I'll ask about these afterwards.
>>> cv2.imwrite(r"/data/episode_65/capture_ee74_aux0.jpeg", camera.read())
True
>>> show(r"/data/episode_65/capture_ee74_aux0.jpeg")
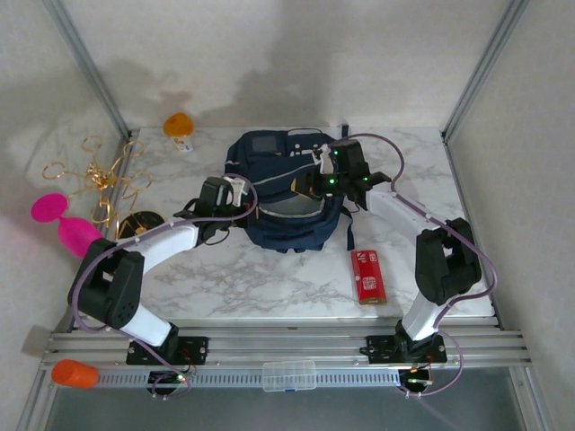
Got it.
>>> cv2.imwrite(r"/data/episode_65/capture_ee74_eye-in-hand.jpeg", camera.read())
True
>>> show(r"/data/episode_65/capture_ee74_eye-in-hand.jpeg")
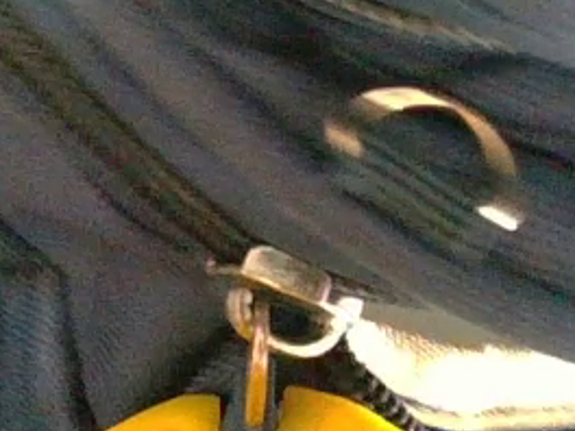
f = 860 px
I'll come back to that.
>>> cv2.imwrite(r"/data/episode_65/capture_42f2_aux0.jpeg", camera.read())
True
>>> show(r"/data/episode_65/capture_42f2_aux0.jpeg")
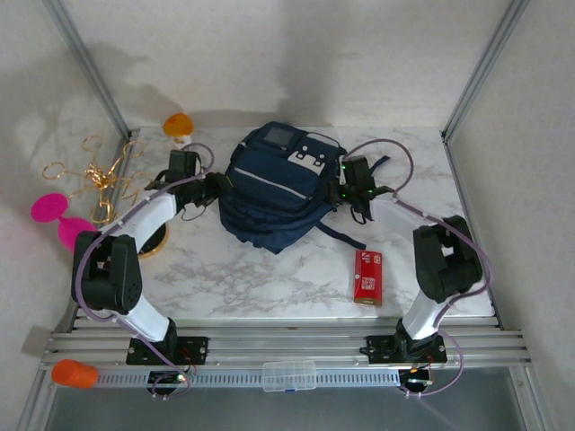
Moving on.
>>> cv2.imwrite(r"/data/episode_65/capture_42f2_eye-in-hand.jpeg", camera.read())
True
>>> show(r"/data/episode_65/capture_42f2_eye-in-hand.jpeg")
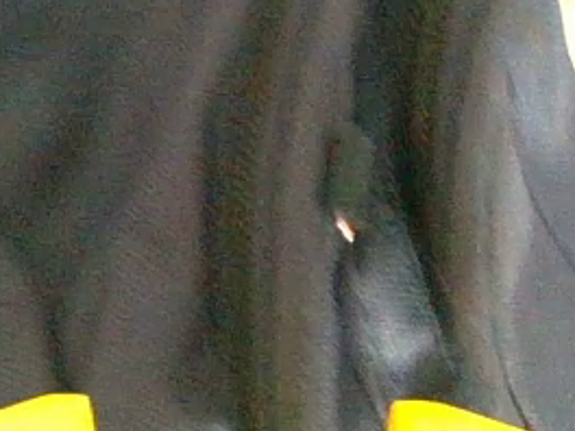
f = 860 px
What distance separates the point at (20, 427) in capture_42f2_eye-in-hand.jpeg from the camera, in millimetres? about 81 millimetres
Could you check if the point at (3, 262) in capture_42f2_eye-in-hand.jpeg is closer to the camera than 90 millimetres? no
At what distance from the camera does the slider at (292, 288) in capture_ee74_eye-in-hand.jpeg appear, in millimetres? about 86 millimetres
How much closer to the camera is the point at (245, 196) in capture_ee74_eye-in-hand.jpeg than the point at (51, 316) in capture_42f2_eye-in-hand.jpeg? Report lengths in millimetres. 88 millimetres
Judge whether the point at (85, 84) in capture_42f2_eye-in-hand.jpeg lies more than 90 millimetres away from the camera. yes
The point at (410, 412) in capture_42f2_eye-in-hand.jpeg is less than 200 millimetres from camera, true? yes
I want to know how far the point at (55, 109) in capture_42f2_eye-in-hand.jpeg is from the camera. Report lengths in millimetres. about 176 millimetres
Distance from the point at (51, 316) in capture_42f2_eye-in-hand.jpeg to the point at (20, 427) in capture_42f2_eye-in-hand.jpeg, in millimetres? about 92 millimetres
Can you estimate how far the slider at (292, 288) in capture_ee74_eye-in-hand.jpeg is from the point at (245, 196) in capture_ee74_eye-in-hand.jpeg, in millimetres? about 10 millimetres
